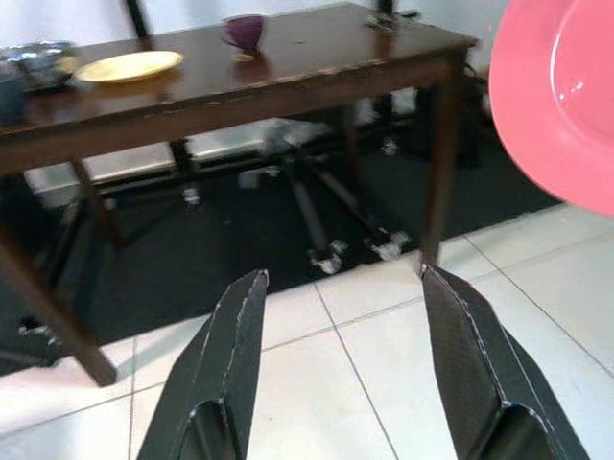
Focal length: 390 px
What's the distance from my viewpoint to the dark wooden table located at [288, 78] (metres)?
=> Approximately 0.693 metres.
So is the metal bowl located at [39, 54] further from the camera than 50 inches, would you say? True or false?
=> False.
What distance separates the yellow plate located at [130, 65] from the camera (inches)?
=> Approximately 32.3 inches.
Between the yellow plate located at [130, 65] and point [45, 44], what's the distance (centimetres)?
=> Approximately 15.9 centimetres.
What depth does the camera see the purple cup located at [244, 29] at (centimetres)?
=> Approximately 81.4 centimetres.
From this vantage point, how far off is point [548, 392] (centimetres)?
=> Approximately 6.9 centimetres.
